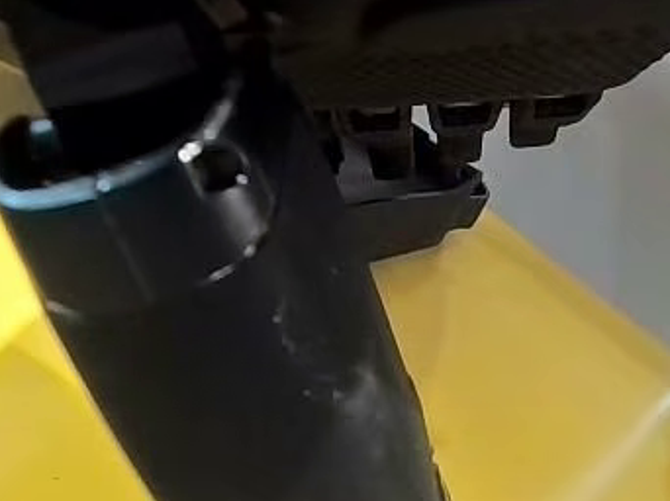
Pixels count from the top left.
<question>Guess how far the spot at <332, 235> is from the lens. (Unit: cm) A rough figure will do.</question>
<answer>7 cm</answer>
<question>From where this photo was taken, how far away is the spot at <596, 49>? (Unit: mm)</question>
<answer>66 mm</answer>
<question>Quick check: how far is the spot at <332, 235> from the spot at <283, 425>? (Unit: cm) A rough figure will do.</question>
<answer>2 cm</answer>
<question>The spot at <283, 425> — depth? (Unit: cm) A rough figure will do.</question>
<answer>6 cm</answer>
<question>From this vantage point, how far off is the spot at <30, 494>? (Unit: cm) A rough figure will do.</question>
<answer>11 cm</answer>
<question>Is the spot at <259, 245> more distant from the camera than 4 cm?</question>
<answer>yes</answer>
